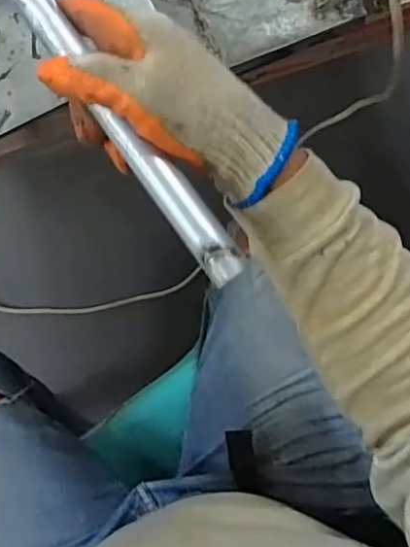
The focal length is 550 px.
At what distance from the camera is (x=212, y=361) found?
24.13 inches

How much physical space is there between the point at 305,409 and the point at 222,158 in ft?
1.001

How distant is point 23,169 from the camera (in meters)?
1.048

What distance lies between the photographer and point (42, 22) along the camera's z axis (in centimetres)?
31.3

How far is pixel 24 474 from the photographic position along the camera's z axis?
569 millimetres

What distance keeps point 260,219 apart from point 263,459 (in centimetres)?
27.7

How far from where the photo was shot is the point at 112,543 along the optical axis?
46.4 centimetres

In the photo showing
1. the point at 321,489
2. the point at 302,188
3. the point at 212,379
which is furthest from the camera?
the point at 212,379

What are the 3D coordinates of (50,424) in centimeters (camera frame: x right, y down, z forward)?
(-17.0, 15.9, 61.6)

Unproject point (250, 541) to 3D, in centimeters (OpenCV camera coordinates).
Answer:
(2.8, 17.6, 41.5)

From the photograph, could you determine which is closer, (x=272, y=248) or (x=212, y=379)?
(x=272, y=248)

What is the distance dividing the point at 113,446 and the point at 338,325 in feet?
1.271

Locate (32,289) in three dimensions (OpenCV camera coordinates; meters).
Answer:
(-0.348, 0.028, 1.090)

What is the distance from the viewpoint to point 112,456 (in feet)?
2.143

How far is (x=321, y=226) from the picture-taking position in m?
0.331

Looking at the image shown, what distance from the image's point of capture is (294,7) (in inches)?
14.93

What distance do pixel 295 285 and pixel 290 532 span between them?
0.571ft

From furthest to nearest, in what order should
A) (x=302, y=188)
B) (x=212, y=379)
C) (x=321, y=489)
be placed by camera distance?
(x=212, y=379) > (x=321, y=489) > (x=302, y=188)

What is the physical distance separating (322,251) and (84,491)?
0.397 metres

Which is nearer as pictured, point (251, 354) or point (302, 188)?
point (302, 188)

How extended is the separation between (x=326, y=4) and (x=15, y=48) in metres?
0.232

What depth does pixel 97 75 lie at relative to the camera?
0.920ft
